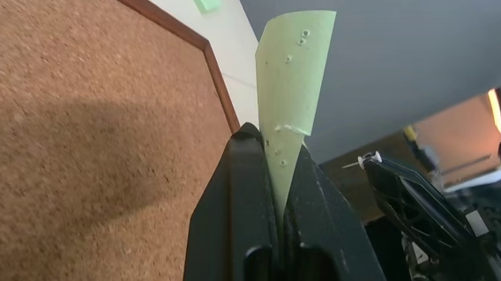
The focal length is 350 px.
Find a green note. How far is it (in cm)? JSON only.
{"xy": [289, 84], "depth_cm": 7.5}
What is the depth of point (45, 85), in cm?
13.8
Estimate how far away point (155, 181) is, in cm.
17.1
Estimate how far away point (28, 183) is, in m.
0.113
